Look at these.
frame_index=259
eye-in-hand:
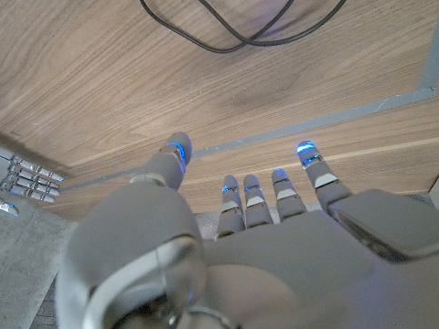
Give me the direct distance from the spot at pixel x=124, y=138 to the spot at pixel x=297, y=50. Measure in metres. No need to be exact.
0.35
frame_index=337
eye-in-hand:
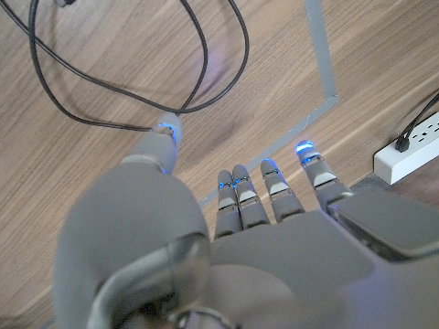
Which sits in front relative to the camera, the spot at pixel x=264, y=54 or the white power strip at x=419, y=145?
spot at pixel x=264, y=54
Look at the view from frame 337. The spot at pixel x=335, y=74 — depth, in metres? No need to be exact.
0.32
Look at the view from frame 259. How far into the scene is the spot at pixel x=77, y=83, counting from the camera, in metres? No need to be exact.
0.33
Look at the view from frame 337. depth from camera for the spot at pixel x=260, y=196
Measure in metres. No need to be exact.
0.42
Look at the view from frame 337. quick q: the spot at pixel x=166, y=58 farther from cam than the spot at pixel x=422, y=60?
No
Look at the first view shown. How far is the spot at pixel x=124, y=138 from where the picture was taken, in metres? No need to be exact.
0.43
